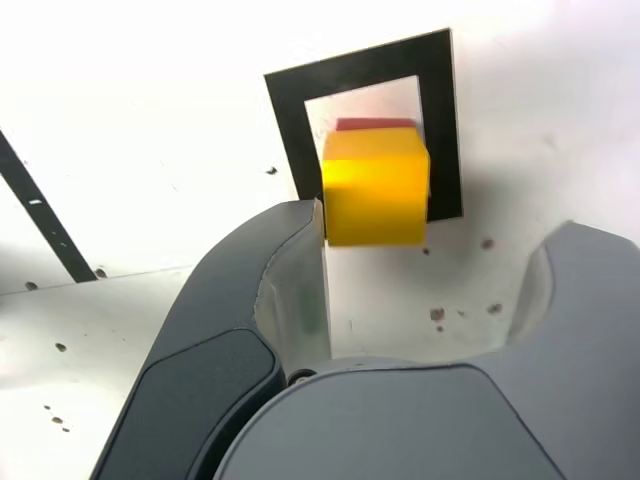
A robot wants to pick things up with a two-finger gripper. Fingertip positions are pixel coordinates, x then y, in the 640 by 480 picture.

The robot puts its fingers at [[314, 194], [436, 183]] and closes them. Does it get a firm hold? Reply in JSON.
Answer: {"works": true}

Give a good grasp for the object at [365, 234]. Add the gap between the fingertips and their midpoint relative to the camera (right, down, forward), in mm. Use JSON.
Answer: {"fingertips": [[304, 181], [444, 176]], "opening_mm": 64, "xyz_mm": [26, -28, 180]}

